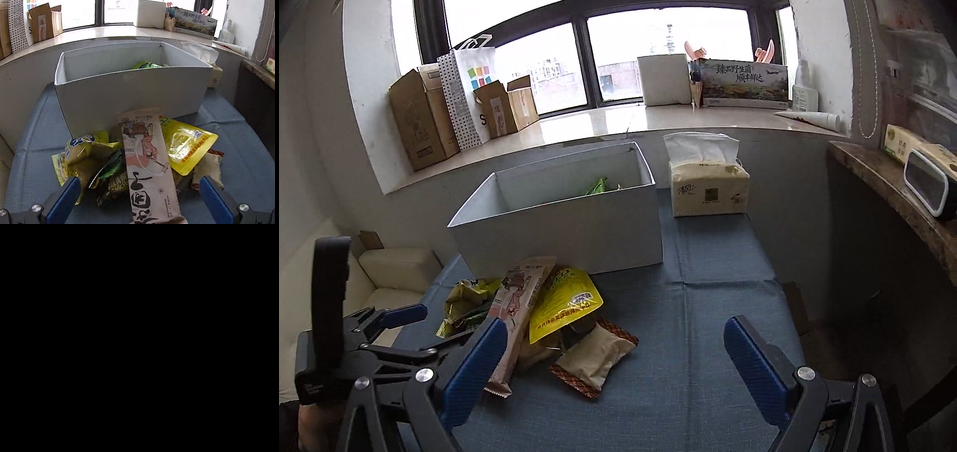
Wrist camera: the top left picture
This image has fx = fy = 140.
Relative to the camera, the yellow pouch located at <188, 146> sits at a depth of 19.2cm.
Between the spot at pixel <221, 220> and the spot at pixel <177, 15>, the one that comes first in depth is the spot at pixel <221, 220>.
By my estimate, the spot at pixel <198, 143> is 19.2cm from the camera.
From the viewpoint, the spot at pixel <221, 130> is farther than the spot at pixel <104, 181> by approximately 13.3cm.
Looking through the camera, the spot at pixel <130, 16> is about 84.9cm away.
The spot at pixel <104, 181> lies at a distance from the yellow pouch located at <188, 146> of about 12.4cm.
Relative to the camera, the spot at pixel <233, 187> sits at a depth of 17.8cm.
